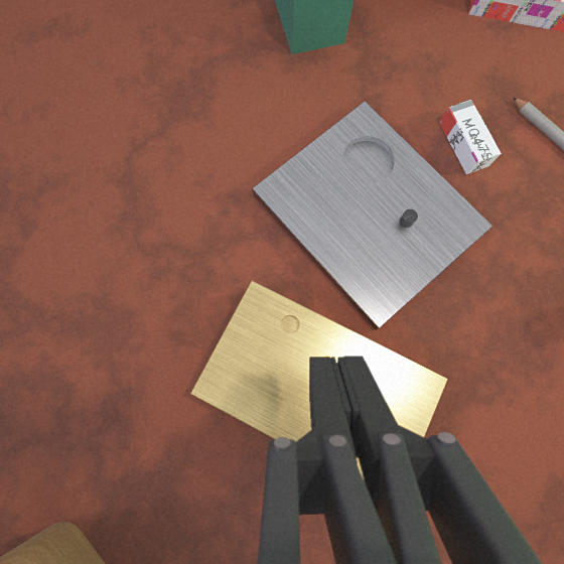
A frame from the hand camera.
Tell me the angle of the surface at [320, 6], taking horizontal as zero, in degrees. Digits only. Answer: 90
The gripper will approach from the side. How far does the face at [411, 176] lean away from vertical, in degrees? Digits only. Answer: 90
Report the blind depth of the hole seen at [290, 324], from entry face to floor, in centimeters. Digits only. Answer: 0.5
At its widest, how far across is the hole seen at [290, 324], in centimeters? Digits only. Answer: 1.3
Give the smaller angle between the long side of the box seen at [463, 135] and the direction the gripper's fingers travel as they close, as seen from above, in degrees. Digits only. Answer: 71
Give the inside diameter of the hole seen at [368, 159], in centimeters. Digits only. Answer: 4.1
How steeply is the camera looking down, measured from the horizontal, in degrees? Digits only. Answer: 77
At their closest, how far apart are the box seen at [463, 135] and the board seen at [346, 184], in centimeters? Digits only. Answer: 2.4
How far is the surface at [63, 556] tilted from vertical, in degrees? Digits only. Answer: 0
